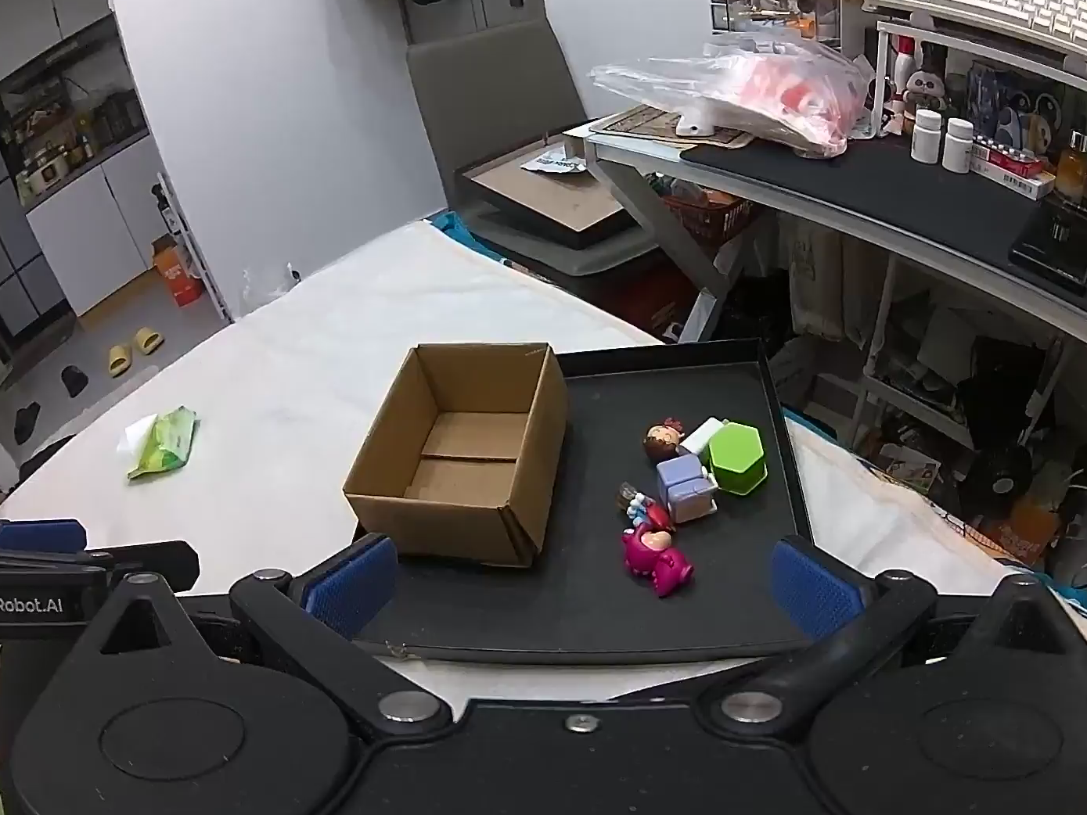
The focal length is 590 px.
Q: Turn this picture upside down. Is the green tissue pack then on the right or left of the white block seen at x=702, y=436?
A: right
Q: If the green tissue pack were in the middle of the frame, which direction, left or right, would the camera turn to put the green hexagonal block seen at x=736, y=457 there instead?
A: right
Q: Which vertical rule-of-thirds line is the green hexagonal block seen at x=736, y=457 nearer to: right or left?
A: right
